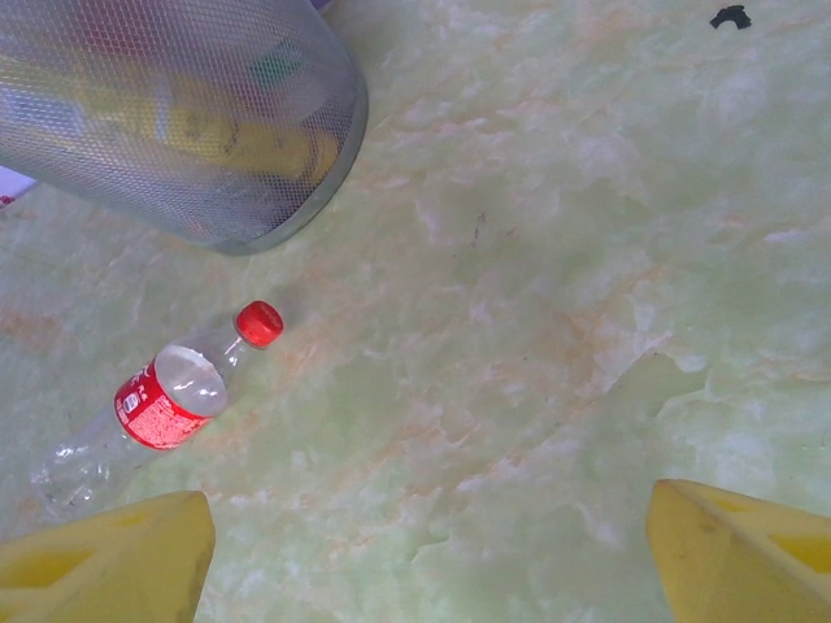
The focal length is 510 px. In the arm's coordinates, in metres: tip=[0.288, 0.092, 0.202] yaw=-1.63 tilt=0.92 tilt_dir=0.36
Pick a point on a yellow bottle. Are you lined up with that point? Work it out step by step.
Yellow bottle: pixel (247, 143)
Where the gripper would land if it went straight down: (610, 509)
Error right in the picture: about -0.176 m
Error up in the picture: about 0.227 m
Picture right, in the arm's axes = (cos(yaw), sin(yaw)) = (cos(-1.63), sin(-1.63)) = (-0.059, -0.998)
Picture up, in the arm's axes = (-sin(yaw), cos(yaw)) = (0.998, -0.059)
Move = error right * picture right + error up * picture up = -0.176 * (-0.059, -0.998) + 0.227 * (0.998, -0.059) = (0.237, 0.162) m
Goal = tip + move = (0.288, 0.092) + (0.237, 0.162) = (0.525, 0.254) m
Distance to move = sqrt(0.237^2 + 0.162^2) = 0.287 m
Lined up (within 0.02 m)? 0.287 >= 0.02, so no
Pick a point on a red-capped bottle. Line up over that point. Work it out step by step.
Red-capped bottle: pixel (162, 403)
Where the gripper would land if it went straight down: (610, 509)
Error right in the picture: about -0.272 m
Error up in the picture: about 0.073 m
Picture right, in the arm's axes = (cos(yaw), sin(yaw)) = (cos(-1.63), sin(-1.63)) = (-0.059, -0.998)
Picture up, in the arm's axes = (-sin(yaw), cos(yaw)) = (0.998, -0.059)
Move = error right * picture right + error up * picture up = -0.272 * (-0.059, -0.998) + 0.073 * (0.998, -0.059) = (0.089, 0.267) m
Goal = tip + move = (0.288, 0.092) + (0.089, 0.267) = (0.377, 0.359) m
Distance to move = sqrt(0.089^2 + 0.267^2) = 0.281 m
Lined up to begin with (within 0.02 m)? 0.281 >= 0.02, so no
